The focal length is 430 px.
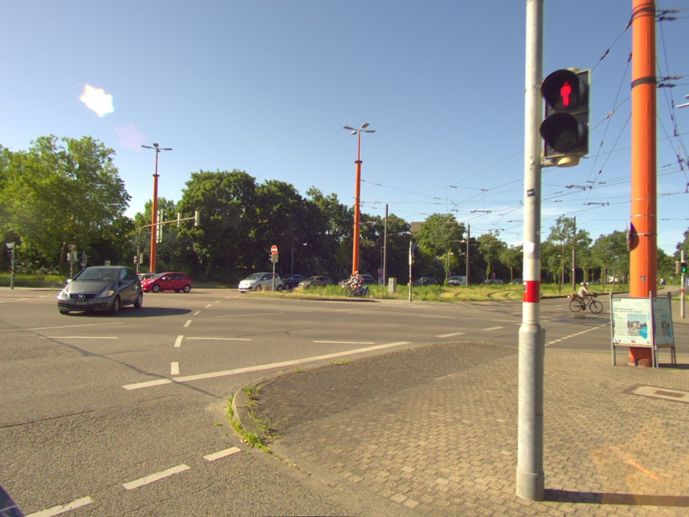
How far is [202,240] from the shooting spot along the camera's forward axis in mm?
45194

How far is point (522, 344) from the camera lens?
11.5 metres

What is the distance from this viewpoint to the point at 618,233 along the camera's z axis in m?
69.6

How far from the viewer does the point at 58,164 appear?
48.9 m

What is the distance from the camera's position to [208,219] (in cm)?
4616

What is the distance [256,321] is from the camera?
47.4ft

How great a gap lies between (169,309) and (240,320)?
17.2ft

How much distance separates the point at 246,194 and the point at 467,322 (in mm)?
40446

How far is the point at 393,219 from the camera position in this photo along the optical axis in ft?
237

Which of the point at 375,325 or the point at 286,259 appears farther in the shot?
the point at 286,259

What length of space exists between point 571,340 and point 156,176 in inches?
1410

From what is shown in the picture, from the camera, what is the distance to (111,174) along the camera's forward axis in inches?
2209

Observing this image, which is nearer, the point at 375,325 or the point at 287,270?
the point at 375,325

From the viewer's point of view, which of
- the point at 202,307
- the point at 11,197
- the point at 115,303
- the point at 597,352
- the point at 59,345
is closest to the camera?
the point at 59,345

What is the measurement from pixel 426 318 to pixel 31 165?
5211cm

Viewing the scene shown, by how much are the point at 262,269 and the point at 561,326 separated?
39341mm

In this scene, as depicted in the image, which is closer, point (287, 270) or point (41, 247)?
point (41, 247)

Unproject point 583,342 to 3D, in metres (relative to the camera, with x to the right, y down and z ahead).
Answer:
(6.44, 2.22, 12.14)

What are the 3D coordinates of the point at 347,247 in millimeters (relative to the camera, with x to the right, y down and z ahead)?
(354, -1603, 65785)

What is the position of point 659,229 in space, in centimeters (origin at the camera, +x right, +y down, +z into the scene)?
(592, -53, 856)

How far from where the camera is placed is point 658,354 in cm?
840

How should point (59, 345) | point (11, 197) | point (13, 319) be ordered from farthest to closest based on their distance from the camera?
point (11, 197), point (13, 319), point (59, 345)

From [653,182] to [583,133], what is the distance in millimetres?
7064
